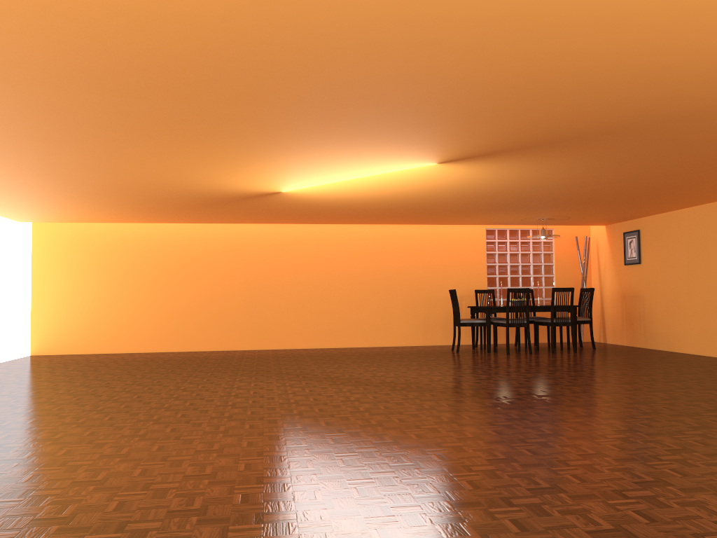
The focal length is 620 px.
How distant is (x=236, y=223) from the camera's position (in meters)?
8.21

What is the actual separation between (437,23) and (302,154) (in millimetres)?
2174

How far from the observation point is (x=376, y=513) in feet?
6.66

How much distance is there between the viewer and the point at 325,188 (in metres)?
5.73

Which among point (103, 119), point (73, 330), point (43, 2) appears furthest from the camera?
point (73, 330)

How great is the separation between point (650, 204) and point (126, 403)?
19.2ft

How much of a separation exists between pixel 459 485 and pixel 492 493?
140mm

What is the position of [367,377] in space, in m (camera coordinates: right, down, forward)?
(0.08, 0.96, 5.47)

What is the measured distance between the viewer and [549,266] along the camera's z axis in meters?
9.38

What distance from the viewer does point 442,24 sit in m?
2.31

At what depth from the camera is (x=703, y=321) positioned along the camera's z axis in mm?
7057

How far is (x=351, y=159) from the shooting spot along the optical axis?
14.9 feet

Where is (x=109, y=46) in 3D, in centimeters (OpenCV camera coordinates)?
(-99, -88, 247)

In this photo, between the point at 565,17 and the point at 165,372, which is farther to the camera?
the point at 165,372

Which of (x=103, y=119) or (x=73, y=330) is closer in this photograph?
(x=103, y=119)

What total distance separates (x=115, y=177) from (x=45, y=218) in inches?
118

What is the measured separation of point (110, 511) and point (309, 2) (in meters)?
1.85

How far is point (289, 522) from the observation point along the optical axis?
6.40ft

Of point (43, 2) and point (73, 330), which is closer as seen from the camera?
point (43, 2)

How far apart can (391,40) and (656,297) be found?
22.0ft

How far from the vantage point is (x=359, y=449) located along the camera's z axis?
2.89 meters

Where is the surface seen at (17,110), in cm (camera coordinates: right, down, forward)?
(-180, -84, 328)

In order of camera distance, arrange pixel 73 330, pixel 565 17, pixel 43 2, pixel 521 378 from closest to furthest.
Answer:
1. pixel 43 2
2. pixel 565 17
3. pixel 521 378
4. pixel 73 330
